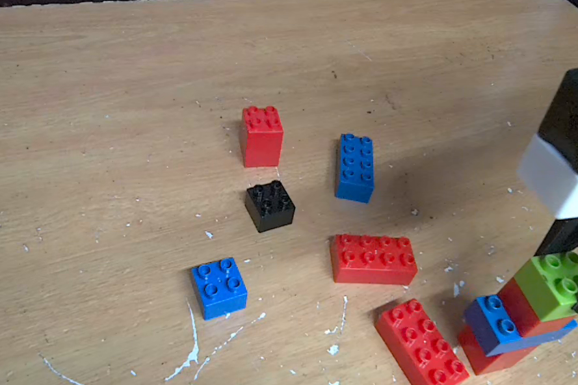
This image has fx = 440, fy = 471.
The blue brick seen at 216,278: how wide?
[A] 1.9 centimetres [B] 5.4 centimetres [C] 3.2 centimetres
[C] 3.2 centimetres

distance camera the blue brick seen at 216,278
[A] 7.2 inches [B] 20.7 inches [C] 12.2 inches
[C] 12.2 inches

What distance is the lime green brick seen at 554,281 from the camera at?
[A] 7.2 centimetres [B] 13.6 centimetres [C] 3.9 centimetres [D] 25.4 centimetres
[D] 25.4 centimetres

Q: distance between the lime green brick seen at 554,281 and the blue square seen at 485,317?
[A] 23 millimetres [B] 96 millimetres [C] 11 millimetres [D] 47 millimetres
[D] 47 millimetres

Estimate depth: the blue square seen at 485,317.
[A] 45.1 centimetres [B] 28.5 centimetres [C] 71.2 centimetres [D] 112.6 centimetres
[B] 28.5 centimetres

